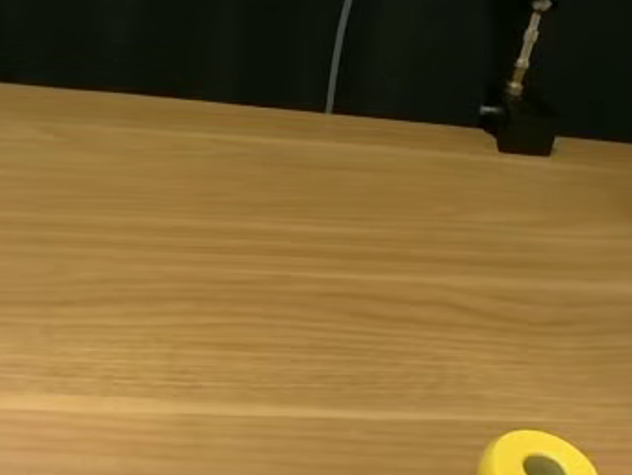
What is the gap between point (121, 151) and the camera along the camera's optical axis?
1.652 ft

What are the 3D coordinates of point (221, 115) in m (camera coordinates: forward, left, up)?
(0.583, 0.076, 0.097)

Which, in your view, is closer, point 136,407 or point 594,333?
point 136,407

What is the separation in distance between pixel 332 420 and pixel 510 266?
186 millimetres

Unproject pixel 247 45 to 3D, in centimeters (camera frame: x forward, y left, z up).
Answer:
(64.2, 6.1, 16.9)

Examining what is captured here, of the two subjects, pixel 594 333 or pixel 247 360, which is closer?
pixel 247 360

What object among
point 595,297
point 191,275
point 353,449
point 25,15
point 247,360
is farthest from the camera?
point 25,15

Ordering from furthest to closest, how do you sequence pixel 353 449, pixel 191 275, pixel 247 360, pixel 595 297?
pixel 595 297 → pixel 191 275 → pixel 247 360 → pixel 353 449

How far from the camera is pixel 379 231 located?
463mm

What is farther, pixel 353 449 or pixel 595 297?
pixel 595 297

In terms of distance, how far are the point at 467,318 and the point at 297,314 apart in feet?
0.309

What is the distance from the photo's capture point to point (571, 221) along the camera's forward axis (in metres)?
0.514

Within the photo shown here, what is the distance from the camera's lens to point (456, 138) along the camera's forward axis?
618mm

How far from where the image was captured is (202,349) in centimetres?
34.1

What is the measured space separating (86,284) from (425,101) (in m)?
0.419

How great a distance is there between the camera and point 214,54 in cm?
64.3

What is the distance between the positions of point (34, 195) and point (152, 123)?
0.141m

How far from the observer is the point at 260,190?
1.594 ft

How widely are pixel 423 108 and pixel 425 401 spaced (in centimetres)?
41.4

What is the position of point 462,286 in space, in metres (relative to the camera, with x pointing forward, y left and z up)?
(0.422, -0.084, -0.028)

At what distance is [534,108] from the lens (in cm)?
61.6

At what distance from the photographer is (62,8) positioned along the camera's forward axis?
1.994 ft

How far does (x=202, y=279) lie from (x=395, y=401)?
4.92 inches
